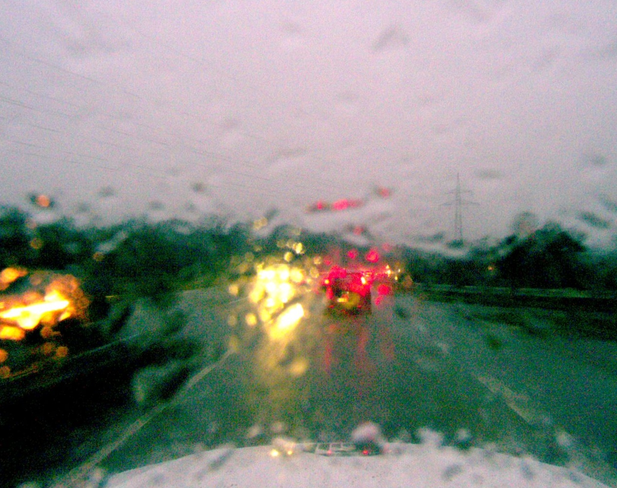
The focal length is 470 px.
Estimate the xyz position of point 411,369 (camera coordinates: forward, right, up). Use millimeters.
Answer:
(6713, 1514, -1808)

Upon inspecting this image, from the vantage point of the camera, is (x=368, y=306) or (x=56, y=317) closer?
(x=56, y=317)

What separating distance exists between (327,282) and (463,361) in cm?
709

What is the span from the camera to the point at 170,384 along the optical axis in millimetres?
6173

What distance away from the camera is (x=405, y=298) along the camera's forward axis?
25501 millimetres

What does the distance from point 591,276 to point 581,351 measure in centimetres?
1570

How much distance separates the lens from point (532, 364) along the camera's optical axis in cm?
712

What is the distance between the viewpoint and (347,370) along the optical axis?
668cm

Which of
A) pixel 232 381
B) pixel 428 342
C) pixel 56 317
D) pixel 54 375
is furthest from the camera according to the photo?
pixel 56 317

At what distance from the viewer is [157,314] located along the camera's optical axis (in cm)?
845

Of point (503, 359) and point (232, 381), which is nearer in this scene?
point (232, 381)

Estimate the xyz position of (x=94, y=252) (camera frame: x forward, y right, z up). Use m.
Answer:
(52.50, -22.99, -0.86)

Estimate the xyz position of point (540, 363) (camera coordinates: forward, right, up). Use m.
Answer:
(7.08, 3.65, -1.83)

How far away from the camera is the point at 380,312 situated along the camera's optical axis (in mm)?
13501

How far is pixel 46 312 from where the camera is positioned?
35.1 ft

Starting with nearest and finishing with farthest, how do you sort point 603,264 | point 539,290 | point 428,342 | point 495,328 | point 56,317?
point 428,342
point 56,317
point 495,328
point 539,290
point 603,264

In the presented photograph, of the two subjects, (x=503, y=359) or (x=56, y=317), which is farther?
(x=56, y=317)

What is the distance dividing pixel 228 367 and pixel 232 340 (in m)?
2.05

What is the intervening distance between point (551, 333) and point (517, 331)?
782mm

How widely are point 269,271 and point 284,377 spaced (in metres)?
41.4

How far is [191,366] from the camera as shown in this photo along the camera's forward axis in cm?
720

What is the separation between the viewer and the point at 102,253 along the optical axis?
52.1 meters

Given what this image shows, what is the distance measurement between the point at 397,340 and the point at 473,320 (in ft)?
15.8
